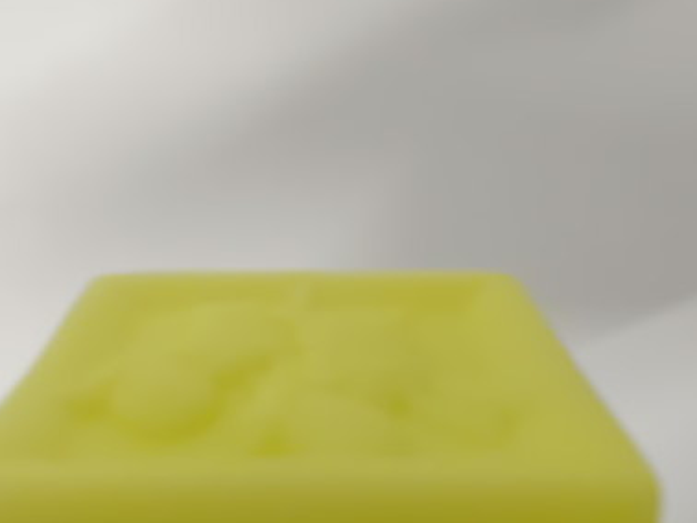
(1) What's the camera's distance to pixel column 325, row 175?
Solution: 0.194m.
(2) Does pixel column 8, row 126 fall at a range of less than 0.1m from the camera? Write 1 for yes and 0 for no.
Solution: 0
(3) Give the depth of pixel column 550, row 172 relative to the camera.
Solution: 0.195m.
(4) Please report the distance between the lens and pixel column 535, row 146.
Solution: 0.194m.
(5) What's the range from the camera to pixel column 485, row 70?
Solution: 0.190m.
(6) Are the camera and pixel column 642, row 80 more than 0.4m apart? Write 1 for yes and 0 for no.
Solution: 0
